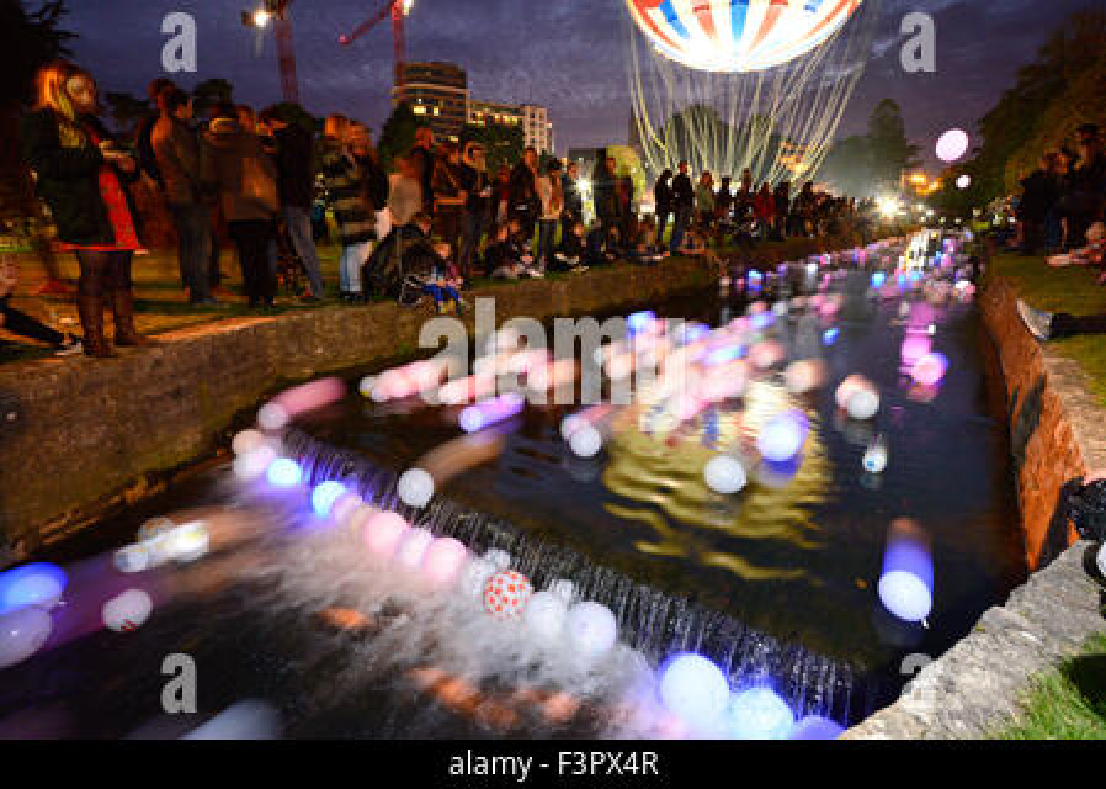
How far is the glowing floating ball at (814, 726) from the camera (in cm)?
280.9
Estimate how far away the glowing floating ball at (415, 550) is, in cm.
446.5
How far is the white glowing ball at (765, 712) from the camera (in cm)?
292.4
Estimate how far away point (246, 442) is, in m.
5.824
